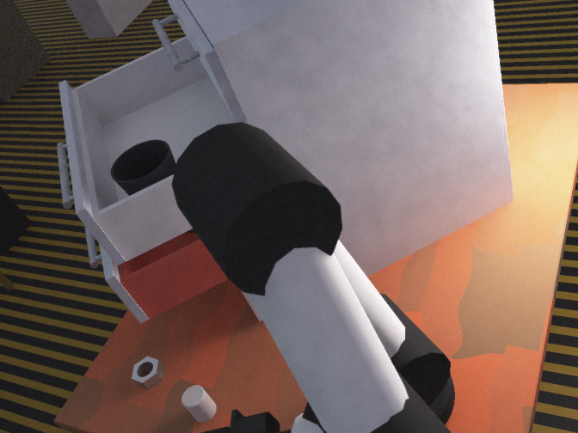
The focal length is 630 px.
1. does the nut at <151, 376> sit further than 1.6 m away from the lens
No
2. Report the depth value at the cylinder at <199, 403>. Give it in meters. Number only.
0.806
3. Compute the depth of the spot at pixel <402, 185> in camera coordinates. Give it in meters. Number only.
0.834
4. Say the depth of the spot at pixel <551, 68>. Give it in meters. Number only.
2.107
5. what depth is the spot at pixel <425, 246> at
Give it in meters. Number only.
0.920
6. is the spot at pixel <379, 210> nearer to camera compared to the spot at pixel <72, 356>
Yes
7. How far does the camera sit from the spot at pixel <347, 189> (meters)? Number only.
0.806
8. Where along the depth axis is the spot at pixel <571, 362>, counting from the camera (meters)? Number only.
1.361
